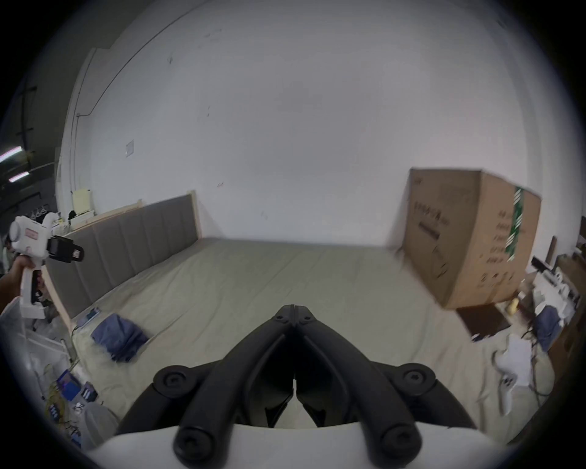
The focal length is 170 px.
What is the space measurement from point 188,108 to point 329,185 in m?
1.276

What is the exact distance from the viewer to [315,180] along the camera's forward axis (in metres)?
1.006

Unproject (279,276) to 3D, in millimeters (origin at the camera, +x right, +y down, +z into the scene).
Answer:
(-58, 184, 749)

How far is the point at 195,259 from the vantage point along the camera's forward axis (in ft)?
3.011

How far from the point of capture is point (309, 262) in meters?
0.867

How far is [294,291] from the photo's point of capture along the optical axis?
0.644 meters

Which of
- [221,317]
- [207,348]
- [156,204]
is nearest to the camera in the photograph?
[207,348]

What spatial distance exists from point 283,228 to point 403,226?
0.791 m

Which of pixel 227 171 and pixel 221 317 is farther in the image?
pixel 227 171

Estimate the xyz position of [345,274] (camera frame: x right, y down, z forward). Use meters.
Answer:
(0.238, 0.176, 0.747)

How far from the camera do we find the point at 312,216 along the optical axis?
1.084 meters

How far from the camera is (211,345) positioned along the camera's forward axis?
39.6cm

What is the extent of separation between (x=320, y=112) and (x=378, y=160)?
44.5cm

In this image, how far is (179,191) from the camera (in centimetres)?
124.8

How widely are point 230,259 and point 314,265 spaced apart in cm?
45.4

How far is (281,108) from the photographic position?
35.05 inches

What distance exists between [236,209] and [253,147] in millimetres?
446

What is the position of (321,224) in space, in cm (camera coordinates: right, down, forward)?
(18.0, -6.4, 108.7)

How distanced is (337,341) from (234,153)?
48.21 inches

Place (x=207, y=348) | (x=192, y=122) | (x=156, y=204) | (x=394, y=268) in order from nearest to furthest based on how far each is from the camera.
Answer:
(x=207, y=348)
(x=394, y=268)
(x=156, y=204)
(x=192, y=122)

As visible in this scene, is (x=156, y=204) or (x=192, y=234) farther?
(x=192, y=234)

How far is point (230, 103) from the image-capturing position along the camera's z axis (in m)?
0.928

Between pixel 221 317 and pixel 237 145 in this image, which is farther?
pixel 237 145
